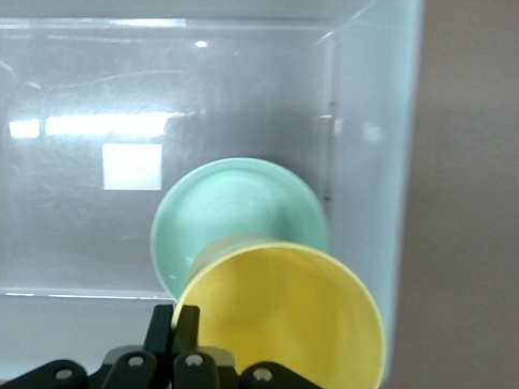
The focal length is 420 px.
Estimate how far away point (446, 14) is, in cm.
30.1
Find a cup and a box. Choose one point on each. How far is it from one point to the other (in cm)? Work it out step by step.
Cup: at (279, 301), depth ≈ 22.9 cm
Box: at (44, 88), depth ≈ 31.5 cm
Difference in the image plane ≈ 21.5 cm
Depth difference = 31.5 − 22.9 = 8.6 cm
Total distance = √(difference in the image plane² + depth difference²) = √(21.5² + 8.6²) = 23.2 cm
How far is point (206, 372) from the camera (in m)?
0.113
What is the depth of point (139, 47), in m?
0.309
